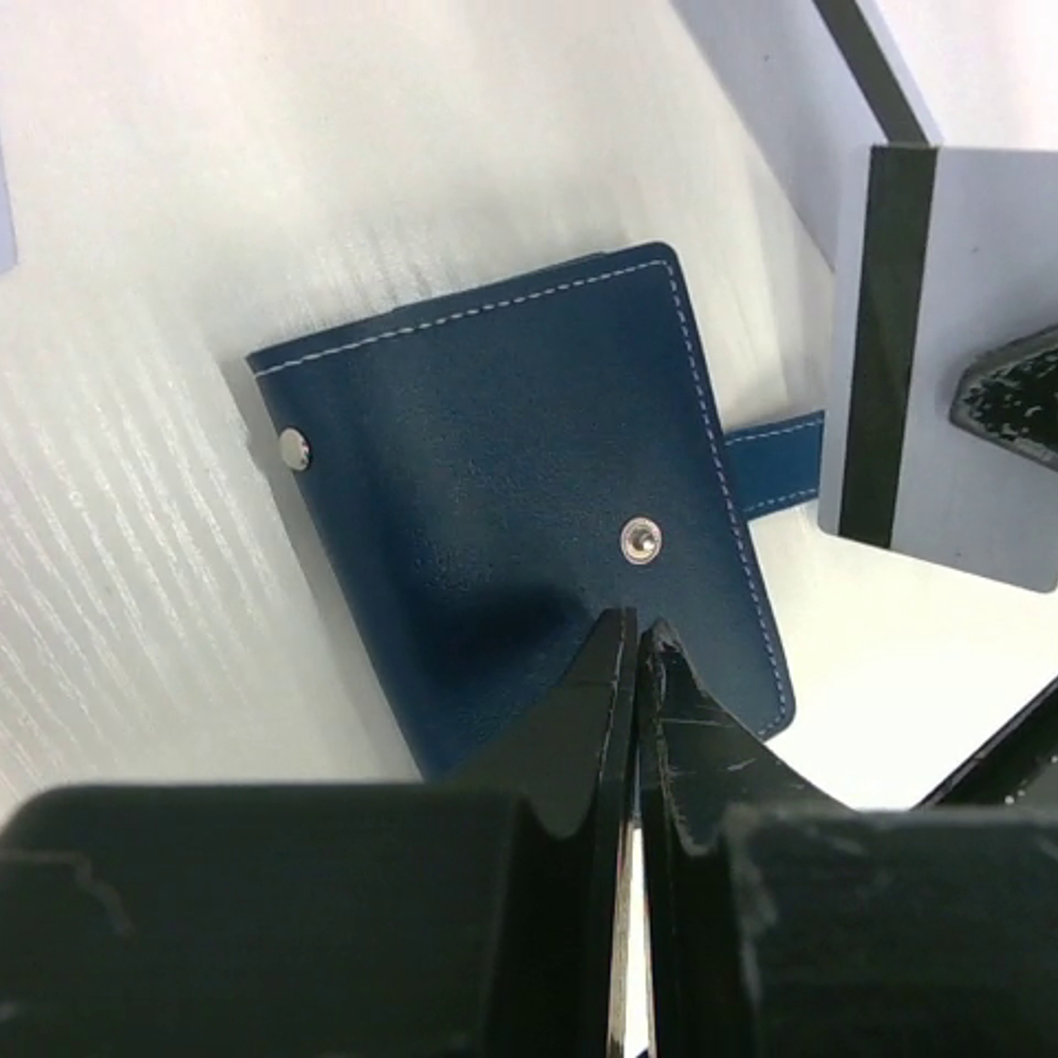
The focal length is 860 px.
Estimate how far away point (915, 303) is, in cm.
16.7
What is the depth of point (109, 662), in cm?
13.1
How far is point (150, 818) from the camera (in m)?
0.034
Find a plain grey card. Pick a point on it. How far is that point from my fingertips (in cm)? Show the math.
Where the fingertips would meet: pixel (634, 641), depth ≈ 14.9 cm
Plain grey card: pixel (1037, 232), depth ≈ 15.0 cm
Ahead = object depth - fingertip depth = 15.0 - 14.9 = 0.1 cm
Right of the fingertips ≈ 7.1 cm
Down from the fingertips ≈ -7.1 cm
Straight-line distance = sqrt(ahead^2 + right^2 + down^2) = sqrt(0.1^2 + 7.1^2 + (-7.1)^2) = 10.0 cm
